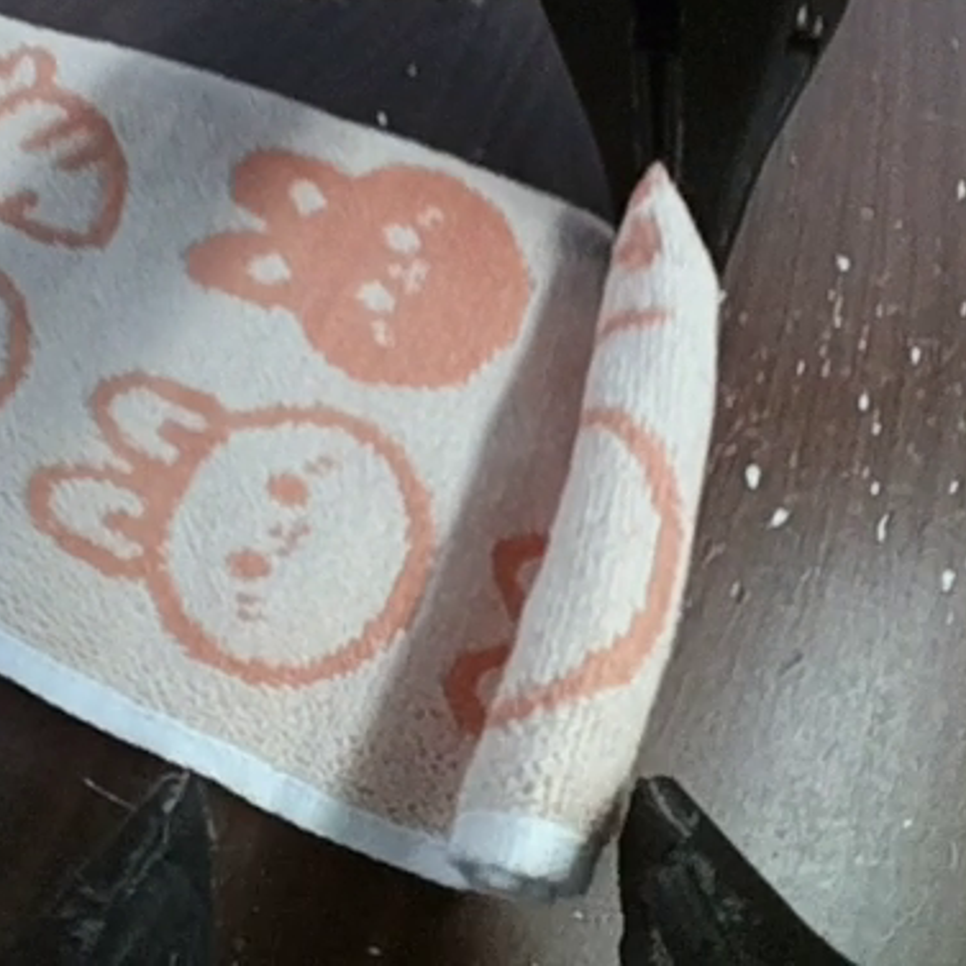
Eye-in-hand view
As pictured, are the gripper fingers to the right or the left of the towel at pixel (234, 413)?
right
i'm wondering: would 0.03 m forward take the fingertips past the towel at pixel (234, 413)? (Y/N)
N
As seen in this image, should the gripper go up or down to move toward the towel at pixel (234, 413)?
up
